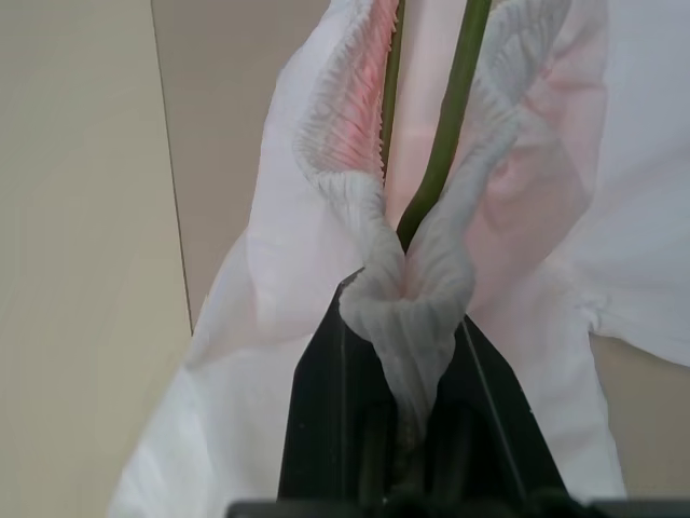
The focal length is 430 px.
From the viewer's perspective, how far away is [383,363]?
0.060 m

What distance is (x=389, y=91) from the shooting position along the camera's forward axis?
12.6cm

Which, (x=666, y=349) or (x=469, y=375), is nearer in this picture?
(x=469, y=375)

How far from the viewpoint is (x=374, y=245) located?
0.229 feet

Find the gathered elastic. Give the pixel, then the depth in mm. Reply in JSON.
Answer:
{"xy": [408, 286], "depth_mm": 69}

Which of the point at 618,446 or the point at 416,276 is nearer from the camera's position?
the point at 416,276

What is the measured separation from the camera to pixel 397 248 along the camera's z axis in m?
0.069

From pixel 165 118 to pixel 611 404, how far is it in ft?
0.999

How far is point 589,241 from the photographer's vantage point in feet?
0.547

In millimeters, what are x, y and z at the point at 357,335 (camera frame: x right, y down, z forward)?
(2, 11, 63)

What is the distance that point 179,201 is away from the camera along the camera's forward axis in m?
0.270

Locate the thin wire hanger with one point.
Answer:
(446, 119)

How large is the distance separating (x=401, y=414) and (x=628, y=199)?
156 millimetres

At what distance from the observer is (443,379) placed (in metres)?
0.061

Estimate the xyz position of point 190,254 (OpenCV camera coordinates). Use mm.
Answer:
(-94, -2, 257)

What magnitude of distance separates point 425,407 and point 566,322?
127 mm

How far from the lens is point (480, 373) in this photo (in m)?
0.060

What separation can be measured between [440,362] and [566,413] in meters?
0.121
